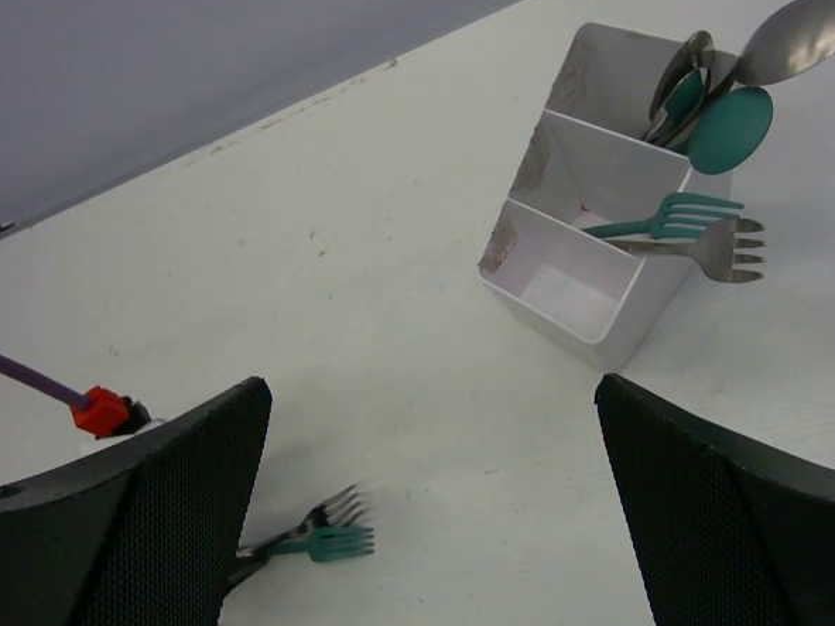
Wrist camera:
To center on the white three-compartment container near <541, 187>, the arm must translate right.
With the gripper as reference, the teal fork near <668, 219> sits to the right.
Relative to the jaws, the side-to-side position of the red connector near <103, 410> is 16.7 cm left.
Along the tool axis, the teal fork near <668, 219> sits beyond the tool tip by 11.9 cm.
